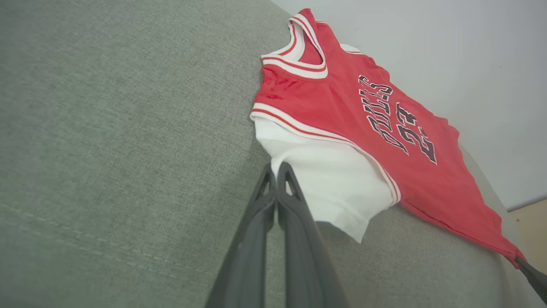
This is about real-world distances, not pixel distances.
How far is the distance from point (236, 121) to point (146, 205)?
0.09 meters

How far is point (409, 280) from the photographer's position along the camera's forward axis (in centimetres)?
18.9

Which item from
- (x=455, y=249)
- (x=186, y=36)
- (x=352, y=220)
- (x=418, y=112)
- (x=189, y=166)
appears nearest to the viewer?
(x=189, y=166)

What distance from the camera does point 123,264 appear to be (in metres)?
0.10

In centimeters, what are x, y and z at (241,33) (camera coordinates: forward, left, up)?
(22.9, 3.5, 14.6)

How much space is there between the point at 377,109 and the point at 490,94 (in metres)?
0.66

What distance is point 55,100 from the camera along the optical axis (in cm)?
11.8

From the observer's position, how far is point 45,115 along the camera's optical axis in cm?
11.2

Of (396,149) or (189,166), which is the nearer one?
(189,166)

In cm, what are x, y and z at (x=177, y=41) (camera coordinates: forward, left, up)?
(17.9, 8.4, 10.7)

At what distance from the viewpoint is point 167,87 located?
15.5 centimetres

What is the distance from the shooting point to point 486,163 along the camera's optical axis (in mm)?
816

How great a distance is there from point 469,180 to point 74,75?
505 millimetres

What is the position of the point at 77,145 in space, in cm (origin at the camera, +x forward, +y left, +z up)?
(11.5, 11.3, 1.1)

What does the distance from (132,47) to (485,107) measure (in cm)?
96.6

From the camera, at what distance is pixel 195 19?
0.670ft

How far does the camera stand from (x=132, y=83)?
5.66 inches

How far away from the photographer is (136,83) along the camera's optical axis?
0.14m

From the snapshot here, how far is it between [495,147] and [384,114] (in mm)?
847

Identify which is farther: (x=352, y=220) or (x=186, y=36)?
(x=186, y=36)

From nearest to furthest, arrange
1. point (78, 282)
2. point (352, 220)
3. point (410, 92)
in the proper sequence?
point (78, 282) → point (352, 220) → point (410, 92)

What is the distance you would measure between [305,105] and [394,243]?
0.16m

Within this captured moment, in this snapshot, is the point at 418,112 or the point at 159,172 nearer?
the point at 159,172
